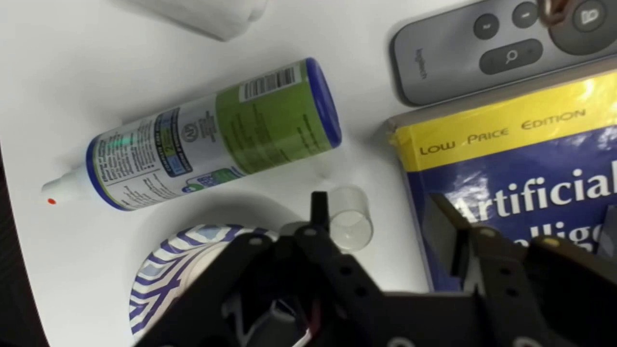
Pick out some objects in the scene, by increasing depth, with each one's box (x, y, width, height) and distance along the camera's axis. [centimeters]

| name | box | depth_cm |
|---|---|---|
| green white bottle | [42, 58, 299, 153] | 17.0 |
| blue yellow book | [392, 73, 225, 218] | 17.1 |
| gray remote control | [391, 0, 226, 106] | 19.2 |
| blue white patterned bowl | [129, 225, 148, 115] | 23.5 |

